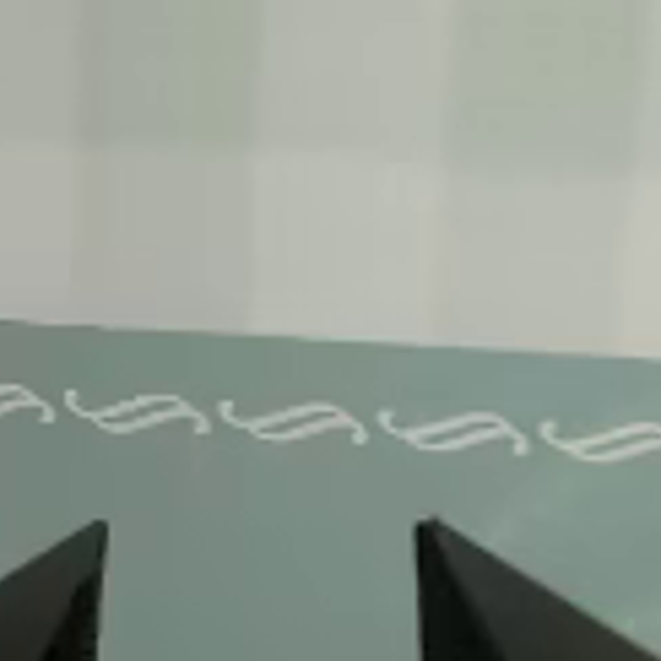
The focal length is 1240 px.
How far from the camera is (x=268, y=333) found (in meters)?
0.282

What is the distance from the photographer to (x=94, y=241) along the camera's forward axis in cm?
27.8

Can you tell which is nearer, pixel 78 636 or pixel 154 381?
pixel 78 636

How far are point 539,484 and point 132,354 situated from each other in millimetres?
99

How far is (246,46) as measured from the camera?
0.267 meters

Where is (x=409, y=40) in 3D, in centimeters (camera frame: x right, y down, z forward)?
(1.7, -6.2, 26.6)

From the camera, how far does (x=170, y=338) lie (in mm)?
286

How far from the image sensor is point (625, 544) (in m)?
0.291

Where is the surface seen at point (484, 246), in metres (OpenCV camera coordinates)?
(0.034, -0.019, 0.277)

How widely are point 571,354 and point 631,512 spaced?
0.040m

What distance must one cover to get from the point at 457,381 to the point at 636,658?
14.4cm

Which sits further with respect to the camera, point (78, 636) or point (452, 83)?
point (452, 83)

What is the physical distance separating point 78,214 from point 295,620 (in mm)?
108

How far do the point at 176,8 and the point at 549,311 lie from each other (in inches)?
4.16

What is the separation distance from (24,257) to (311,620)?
10.9 cm

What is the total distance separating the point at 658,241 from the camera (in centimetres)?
27.6

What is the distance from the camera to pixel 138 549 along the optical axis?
0.294 metres

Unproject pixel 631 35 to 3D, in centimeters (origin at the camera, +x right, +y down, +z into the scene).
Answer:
(6.3, -6.2, 26.5)

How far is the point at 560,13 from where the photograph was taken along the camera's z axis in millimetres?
264

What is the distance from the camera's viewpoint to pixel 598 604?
11.58 inches
